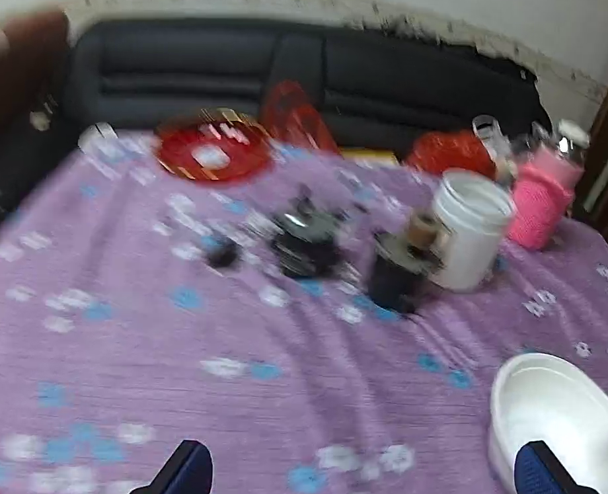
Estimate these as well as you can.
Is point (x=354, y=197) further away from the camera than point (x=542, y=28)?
No.

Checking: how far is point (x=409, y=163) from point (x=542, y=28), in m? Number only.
0.946

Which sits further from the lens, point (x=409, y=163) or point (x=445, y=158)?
point (x=409, y=163)

